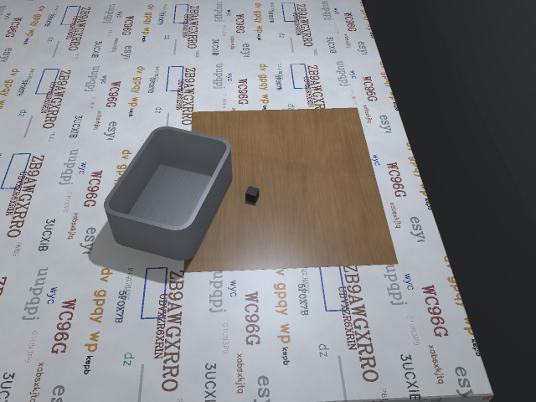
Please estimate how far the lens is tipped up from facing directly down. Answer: 42 degrees
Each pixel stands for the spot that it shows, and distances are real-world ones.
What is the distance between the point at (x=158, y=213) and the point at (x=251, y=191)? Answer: 14.9 cm
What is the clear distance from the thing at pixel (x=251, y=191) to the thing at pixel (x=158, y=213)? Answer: 3.5 cm
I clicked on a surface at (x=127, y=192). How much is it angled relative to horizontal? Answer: 90 degrees
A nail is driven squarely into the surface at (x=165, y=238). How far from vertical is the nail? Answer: 90 degrees
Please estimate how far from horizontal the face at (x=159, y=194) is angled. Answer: 0 degrees
